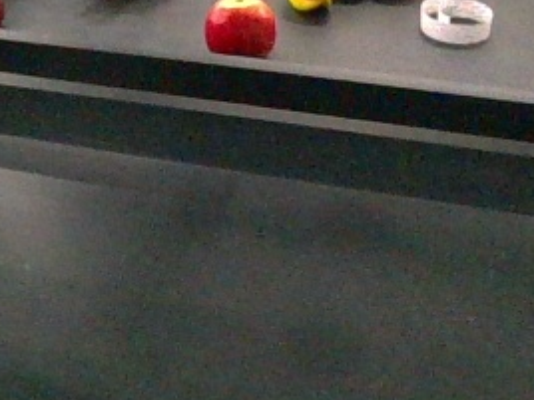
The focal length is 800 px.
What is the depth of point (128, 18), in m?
1.16
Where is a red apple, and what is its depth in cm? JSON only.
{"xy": [244, 18], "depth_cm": 102.3}
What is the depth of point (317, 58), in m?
1.05
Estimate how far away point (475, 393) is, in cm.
58.9
